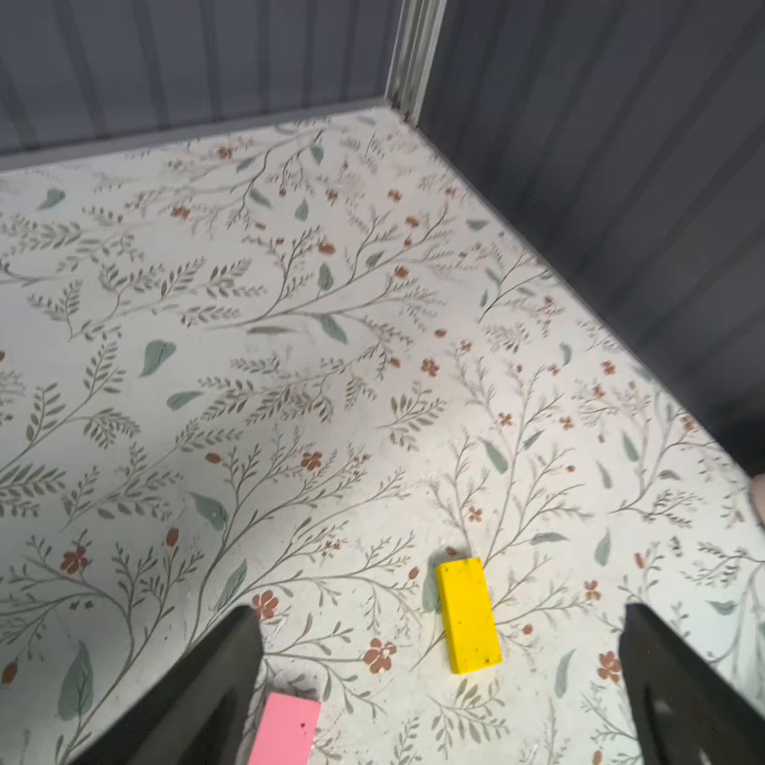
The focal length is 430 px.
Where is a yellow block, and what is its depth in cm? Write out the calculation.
Pixel: (473, 644)
Edge pixels: (443, 620), (492, 611)
Span in the image = sqrt((492 - 443)^2 + (620 - 611)^2) = 50 px
Actual span ≈ 3.2 cm
Distance = focal length * actual span / span in the image = 430 * 3.2 / 50 = 27.5 cm
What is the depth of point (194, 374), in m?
0.313
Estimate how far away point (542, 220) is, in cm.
54.6
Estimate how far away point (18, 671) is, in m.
0.213
